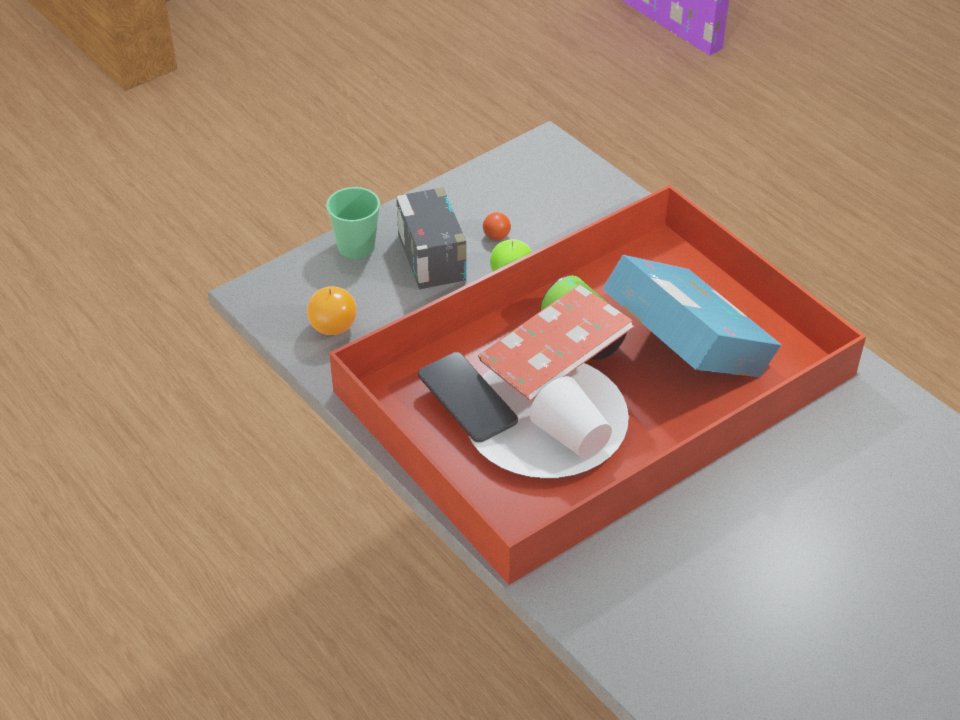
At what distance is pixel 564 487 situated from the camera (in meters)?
1.93

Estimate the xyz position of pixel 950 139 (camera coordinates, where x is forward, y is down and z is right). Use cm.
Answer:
(353.8, -52.0, 111.0)

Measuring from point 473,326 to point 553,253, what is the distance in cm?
15.8

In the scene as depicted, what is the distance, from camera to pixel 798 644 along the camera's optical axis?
1.76m

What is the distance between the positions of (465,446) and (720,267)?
512mm

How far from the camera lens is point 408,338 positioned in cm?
207.4

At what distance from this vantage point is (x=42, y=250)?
10.710ft

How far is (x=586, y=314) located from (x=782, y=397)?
281 millimetres

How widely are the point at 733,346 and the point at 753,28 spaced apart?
6.919ft

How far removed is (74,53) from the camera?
3788mm

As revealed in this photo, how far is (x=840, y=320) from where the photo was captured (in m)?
2.04

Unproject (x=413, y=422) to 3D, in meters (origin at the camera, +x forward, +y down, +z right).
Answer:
(2.007, 0.084, -0.089)

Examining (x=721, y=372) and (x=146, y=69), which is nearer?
(x=721, y=372)

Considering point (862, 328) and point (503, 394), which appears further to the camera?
point (862, 328)

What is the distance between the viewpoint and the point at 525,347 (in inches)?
79.08

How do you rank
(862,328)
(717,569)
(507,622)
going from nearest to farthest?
(717,569), (507,622), (862,328)

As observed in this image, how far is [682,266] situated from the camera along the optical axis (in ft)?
7.30
